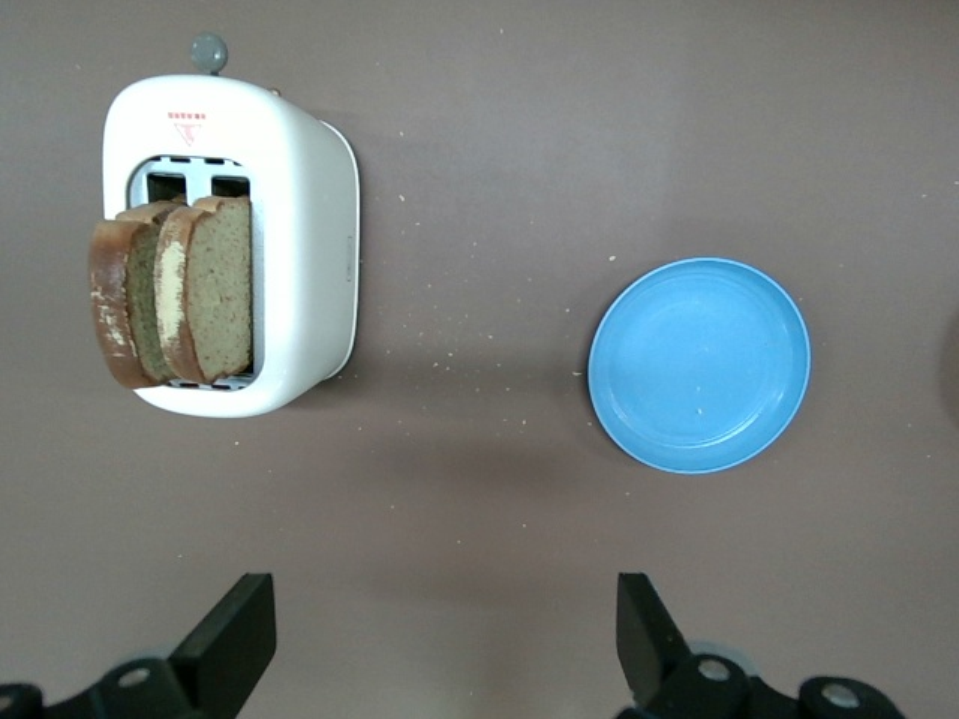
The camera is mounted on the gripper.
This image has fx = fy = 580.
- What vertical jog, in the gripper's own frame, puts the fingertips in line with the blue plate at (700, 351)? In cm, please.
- In the gripper frame, the vertical correction needed to align with the blue plate at (700, 351) is 4.3 centimeters up.
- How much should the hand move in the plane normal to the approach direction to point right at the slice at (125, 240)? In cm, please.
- In the gripper's frame, pointing the fingers straight at the slice at (125, 240) calls for a shift of 18.3 centimeters to the left and 11.6 centimeters up.
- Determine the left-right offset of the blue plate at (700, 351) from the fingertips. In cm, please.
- About 20.8 centimeters to the right.
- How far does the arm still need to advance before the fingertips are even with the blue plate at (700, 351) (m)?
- About 0.376 meters along the axis.
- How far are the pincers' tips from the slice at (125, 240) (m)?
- The fingertips are 0.266 meters from the slice at (125, 240).
